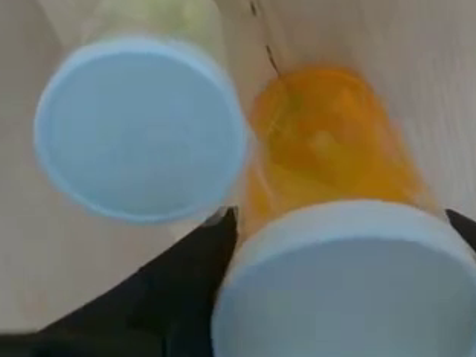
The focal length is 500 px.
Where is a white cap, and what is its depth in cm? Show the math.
Location: (141, 127)
Edge pixels: (37, 113), (246, 145)
Apparent span = √((246 − 37)² + (145 − 113)²) = 211 px
Real span ≈ 2.5 cm
Distance = focal length × real span / apparent span = 500 × 2.5 / 211 = 5.9 cm
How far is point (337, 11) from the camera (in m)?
0.120
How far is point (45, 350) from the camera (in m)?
0.035
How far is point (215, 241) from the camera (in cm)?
8.7
